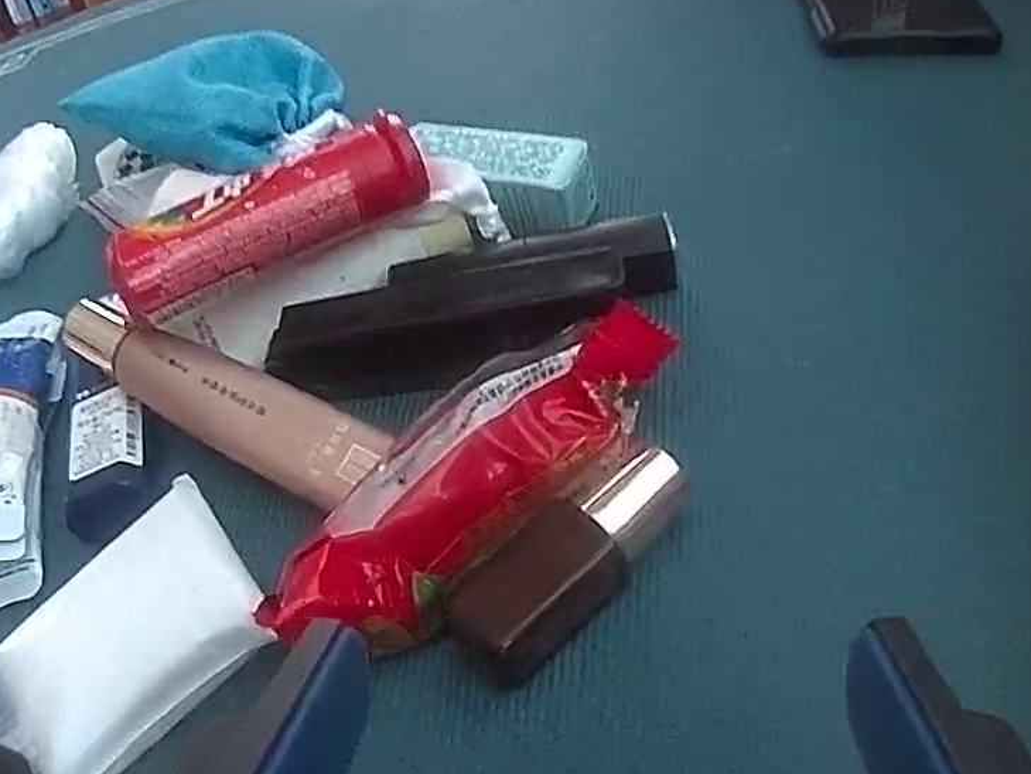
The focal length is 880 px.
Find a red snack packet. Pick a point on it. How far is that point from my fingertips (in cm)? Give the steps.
Where the fingertips would meet: pixel (611, 650), depth ≈ 12.9 cm
Red snack packet: pixel (516, 433), depth ≈ 19.0 cm
Forward = object depth - fingertip depth = 19.0 - 12.9 = 6.1 cm
Right of the fingertips ≈ -2.0 cm
Down from the fingertips ≈ -3.1 cm
Distance = √(forward² + right² + down²) = √(6.1² + (-2.0)² + (-3.1)²) = 7.1 cm
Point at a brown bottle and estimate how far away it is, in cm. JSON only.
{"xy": [296, 440], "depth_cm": 21.4}
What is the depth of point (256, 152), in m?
0.26
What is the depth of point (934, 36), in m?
0.31
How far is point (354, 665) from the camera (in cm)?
11.1
